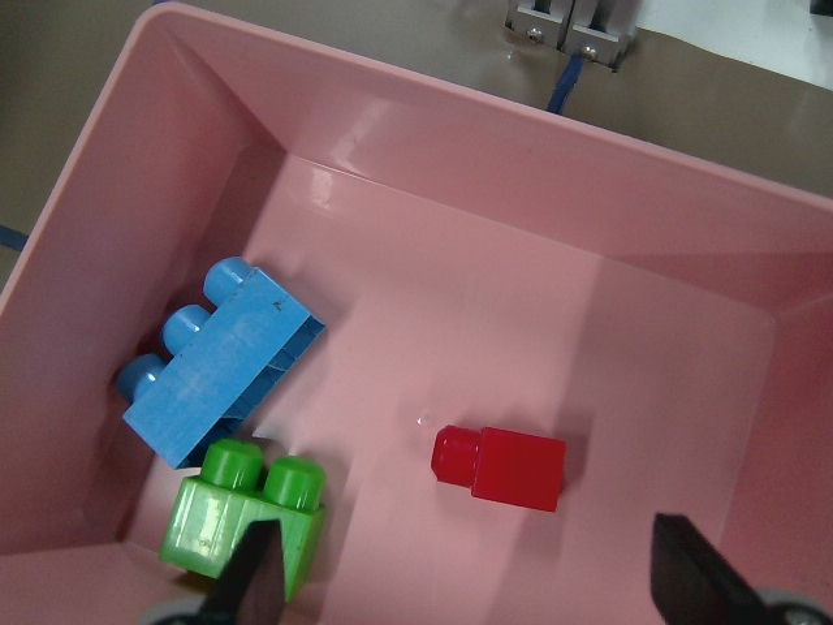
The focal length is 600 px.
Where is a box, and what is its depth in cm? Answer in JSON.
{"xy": [510, 266], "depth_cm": 31.8}
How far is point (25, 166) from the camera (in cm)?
35.0
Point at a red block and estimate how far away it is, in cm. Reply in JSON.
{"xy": [510, 468], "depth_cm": 26.6}
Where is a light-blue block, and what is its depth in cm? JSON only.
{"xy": [236, 352], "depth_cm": 28.3}
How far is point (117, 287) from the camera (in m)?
0.280
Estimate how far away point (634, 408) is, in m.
0.300
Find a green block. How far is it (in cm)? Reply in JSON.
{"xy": [218, 501], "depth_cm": 27.3}
